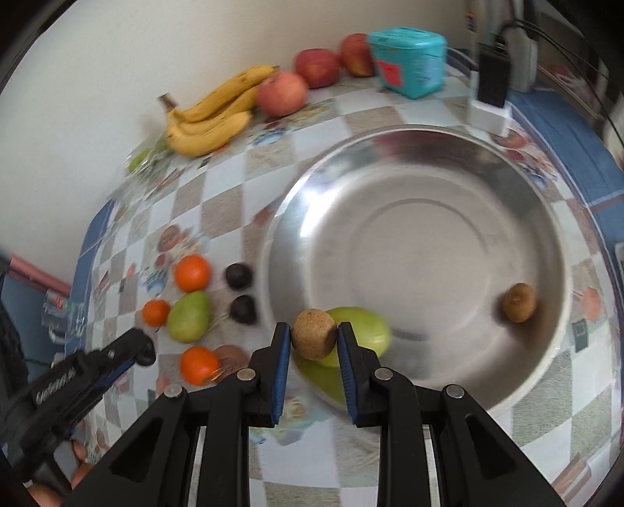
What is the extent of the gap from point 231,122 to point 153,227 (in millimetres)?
201

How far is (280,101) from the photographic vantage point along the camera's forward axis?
10.27 inches

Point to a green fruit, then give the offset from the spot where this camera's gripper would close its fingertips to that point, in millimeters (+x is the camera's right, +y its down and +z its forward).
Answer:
(371,332), offset (34, 0, 3)

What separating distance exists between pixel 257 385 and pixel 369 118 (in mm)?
283

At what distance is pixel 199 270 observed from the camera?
21.2 cm

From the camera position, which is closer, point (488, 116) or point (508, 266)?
point (508, 266)

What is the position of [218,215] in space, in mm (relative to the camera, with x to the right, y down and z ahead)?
(-108, -61, 261)

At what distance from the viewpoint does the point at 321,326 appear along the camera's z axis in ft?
0.384

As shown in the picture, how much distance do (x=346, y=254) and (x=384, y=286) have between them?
40mm

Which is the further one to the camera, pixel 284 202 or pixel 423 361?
pixel 284 202

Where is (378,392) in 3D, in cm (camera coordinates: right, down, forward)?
(2.3, 4.2, 7.1)

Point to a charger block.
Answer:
[492, 98]

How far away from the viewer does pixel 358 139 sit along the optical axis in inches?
7.28

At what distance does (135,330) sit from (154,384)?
142 millimetres

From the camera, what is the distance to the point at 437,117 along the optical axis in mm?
206

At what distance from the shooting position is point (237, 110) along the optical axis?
30.2 cm

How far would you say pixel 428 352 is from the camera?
142 mm

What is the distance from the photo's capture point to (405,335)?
0.152 meters

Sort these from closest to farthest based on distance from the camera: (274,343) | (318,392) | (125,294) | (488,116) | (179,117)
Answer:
(274,343) < (318,392) < (488,116) < (125,294) < (179,117)

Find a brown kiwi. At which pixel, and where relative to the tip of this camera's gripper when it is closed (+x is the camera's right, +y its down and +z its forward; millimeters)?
(314,334), offset (1, -4, -14)

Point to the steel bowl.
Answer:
[546,218]
